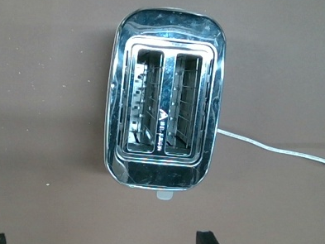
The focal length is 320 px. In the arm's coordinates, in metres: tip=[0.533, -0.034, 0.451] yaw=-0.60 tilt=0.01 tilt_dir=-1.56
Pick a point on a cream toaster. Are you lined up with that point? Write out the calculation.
Cream toaster: pixel (164, 112)
Where the gripper would land: (111, 139)
Offset right in the image ≈ 0.071 m
Offset up in the image ≈ 0.036 m
Image right, in the arm's axes = (cos(yaw), sin(yaw)) = (cos(-0.60), sin(-0.60)) = (0.825, -0.565)
Image up, in the arm's axes = (-sin(yaw), cos(yaw)) = (0.565, 0.825)
Move = offset right · image right + offset up · image up = 0.071 · (0.825, -0.565) + 0.036 · (0.565, 0.825) = (0.079, -0.010) m
Target = tip + move = (0.533, -0.034) + (0.079, -0.010) = (0.612, -0.044) m
Distance to move = √(0.079² + (-0.010)²) = 0.080 m
Lined up (within 0.02 m)? 0.080 ≥ 0.02, so no
